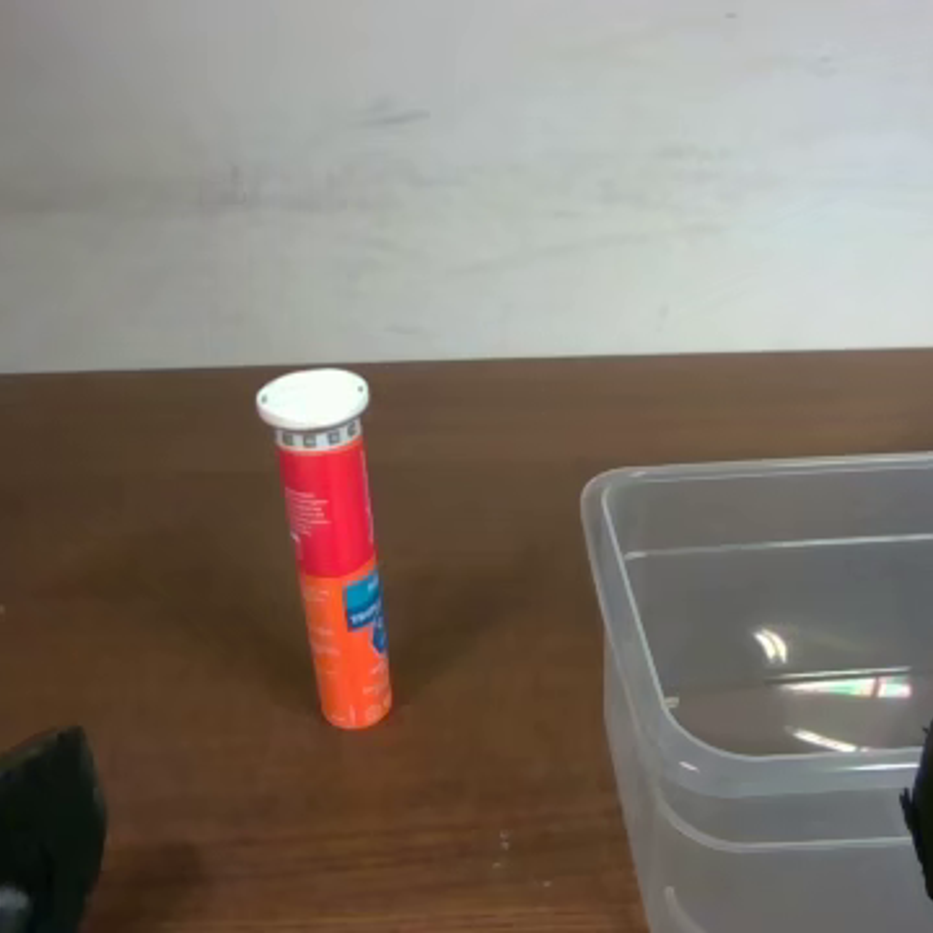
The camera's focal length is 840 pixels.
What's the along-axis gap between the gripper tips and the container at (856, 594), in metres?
approx. 0.199 metres

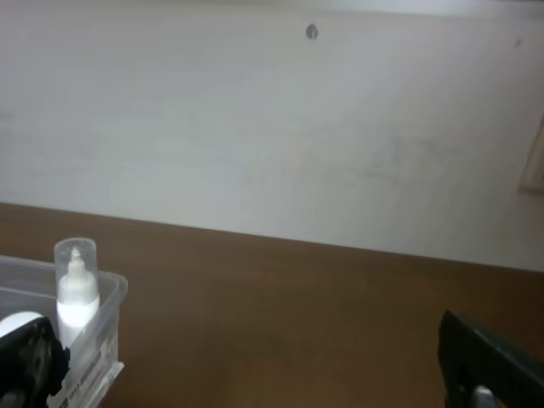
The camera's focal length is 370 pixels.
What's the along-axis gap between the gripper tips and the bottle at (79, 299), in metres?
approx. 0.153 metres

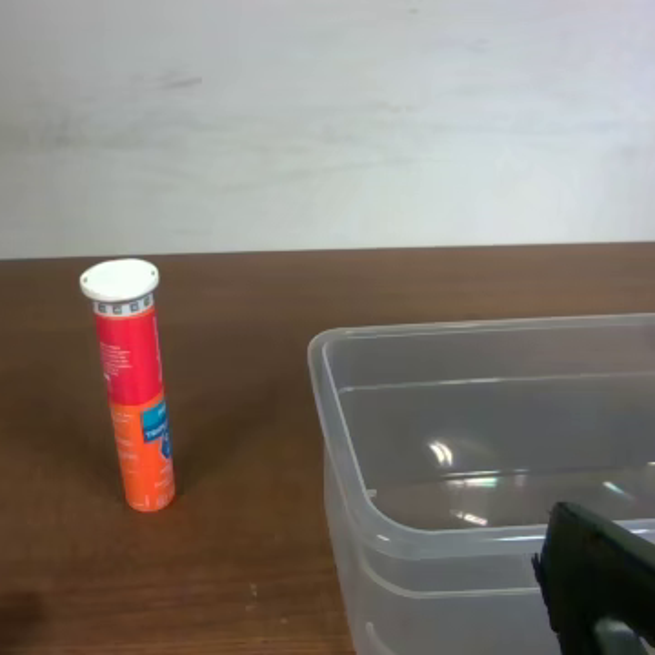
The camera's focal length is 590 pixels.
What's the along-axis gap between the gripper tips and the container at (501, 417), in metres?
approx. 0.199 metres

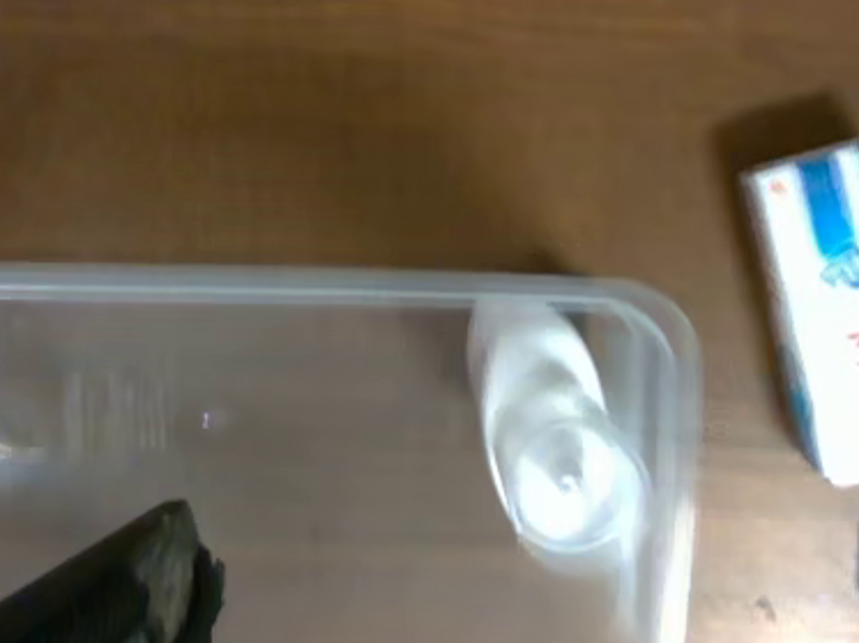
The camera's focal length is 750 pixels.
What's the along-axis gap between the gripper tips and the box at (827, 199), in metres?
approx. 0.183 metres

